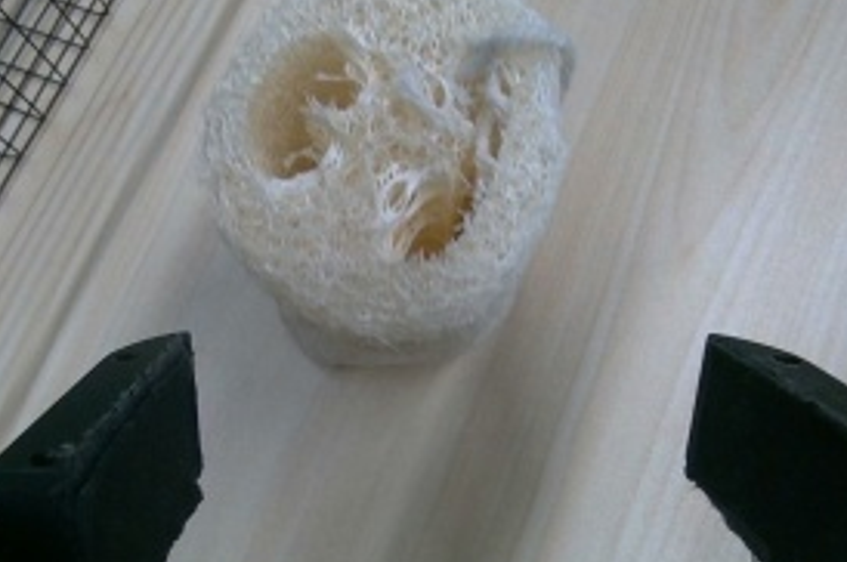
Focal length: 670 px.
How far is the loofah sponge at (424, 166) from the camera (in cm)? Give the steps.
Actual span ≈ 5.7 cm
Edges: (208, 166), (561, 166)
Apparent span = 561 - 208 = 353 px
Distance from the camera = focal length * actual span / apparent span = 670 * 5.7 / 353 = 10.8 cm
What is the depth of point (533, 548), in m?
0.166
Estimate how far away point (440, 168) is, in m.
0.106
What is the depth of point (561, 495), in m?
0.168
